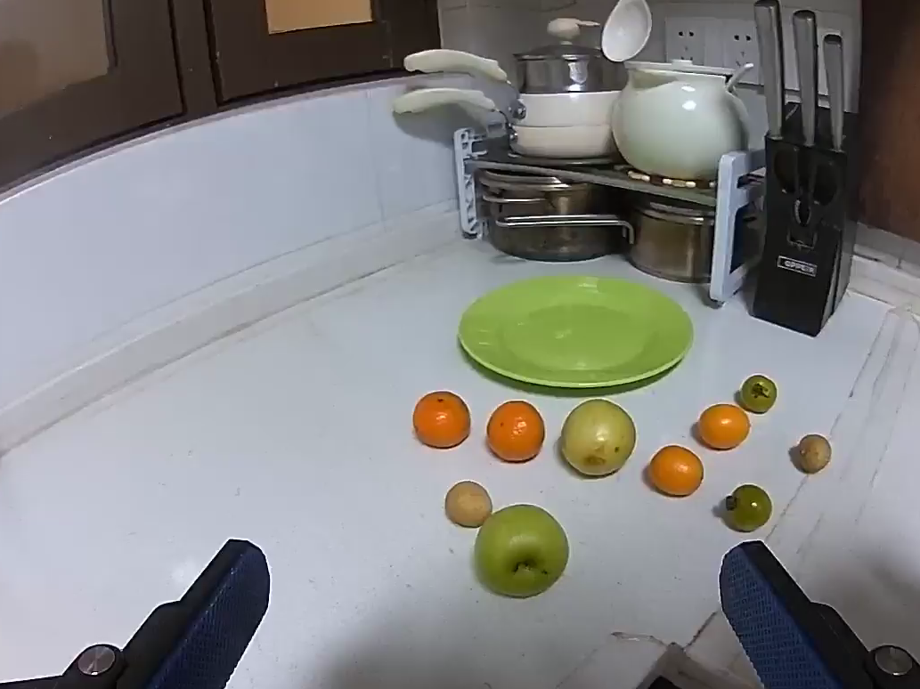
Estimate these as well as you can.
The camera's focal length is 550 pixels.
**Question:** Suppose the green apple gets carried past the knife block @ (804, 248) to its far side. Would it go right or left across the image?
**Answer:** right

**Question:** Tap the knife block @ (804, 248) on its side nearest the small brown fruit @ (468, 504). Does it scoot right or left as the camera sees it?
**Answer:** right

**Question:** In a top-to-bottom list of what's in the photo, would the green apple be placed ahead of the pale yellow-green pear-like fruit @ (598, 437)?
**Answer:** no

